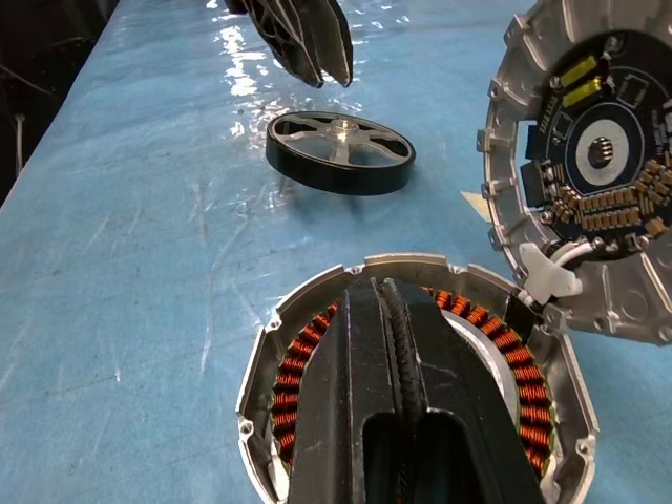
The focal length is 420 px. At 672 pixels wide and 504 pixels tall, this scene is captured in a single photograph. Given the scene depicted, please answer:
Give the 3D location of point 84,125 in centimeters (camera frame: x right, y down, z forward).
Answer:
(-21.5, -11.3, 36.1)

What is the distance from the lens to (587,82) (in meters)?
0.103

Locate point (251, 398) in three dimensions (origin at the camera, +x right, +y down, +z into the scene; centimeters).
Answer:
(-2.2, 4.1, 11.9)

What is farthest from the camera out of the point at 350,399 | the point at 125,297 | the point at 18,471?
the point at 125,297

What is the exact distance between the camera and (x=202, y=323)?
18.0cm

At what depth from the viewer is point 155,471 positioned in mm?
136

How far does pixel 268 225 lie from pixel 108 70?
37.7cm

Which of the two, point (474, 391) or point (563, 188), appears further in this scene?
point (563, 188)

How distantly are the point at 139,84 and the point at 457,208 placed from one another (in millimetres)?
359

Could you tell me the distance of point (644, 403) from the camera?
0.137 metres

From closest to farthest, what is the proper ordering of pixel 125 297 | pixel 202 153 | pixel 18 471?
pixel 18 471
pixel 125 297
pixel 202 153

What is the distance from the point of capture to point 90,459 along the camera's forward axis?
0.465 feet

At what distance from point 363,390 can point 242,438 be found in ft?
0.204

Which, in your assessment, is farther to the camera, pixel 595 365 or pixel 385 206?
pixel 385 206

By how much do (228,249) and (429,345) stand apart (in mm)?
162

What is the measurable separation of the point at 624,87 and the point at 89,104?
437 mm

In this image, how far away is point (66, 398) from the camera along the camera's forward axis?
160mm

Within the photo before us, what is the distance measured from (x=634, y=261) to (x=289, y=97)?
0.311 metres

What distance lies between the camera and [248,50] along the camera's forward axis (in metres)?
0.456

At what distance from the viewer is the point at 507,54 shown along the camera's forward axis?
0.126 metres

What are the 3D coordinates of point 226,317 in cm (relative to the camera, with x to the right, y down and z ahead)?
(-4.5, 2.8, 18.1)

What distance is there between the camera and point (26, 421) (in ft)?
0.508
